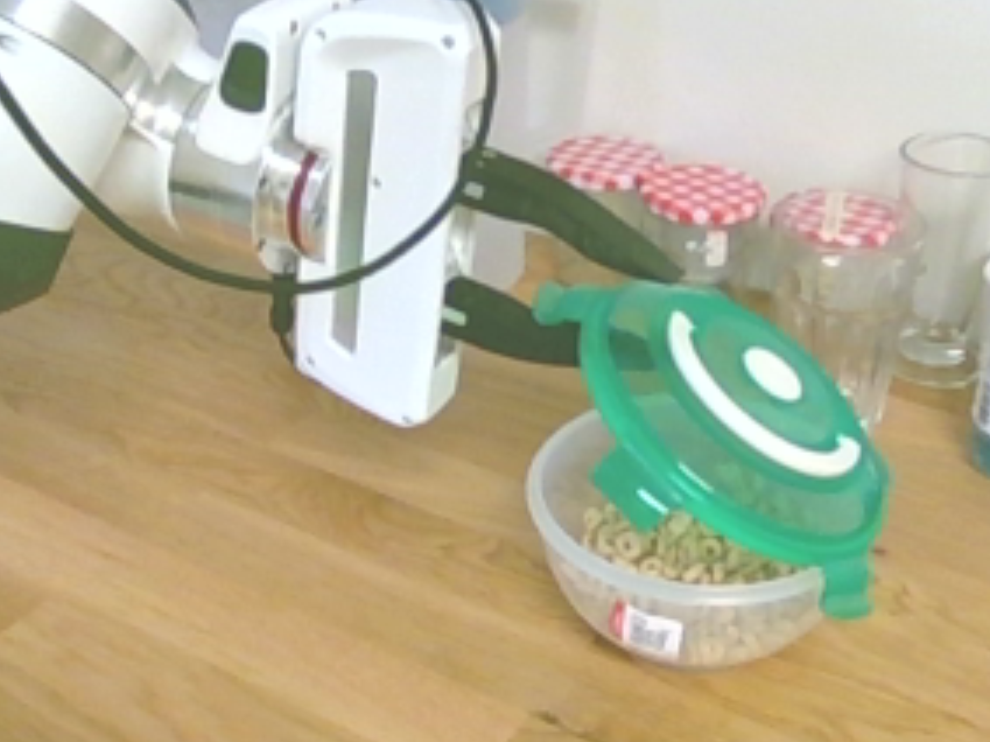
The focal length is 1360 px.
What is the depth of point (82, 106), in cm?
54.2
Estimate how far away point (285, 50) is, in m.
0.566
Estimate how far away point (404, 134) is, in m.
0.570
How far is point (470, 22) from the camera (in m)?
0.553
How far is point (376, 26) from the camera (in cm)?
54.6
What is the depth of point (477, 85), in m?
0.575
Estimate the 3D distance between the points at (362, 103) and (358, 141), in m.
0.018
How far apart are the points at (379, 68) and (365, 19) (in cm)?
2.1
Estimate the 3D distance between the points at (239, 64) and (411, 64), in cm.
7.6
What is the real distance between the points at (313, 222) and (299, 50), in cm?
8.0
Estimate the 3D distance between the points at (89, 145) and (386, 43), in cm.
12.7
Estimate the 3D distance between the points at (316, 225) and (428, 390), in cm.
9.3
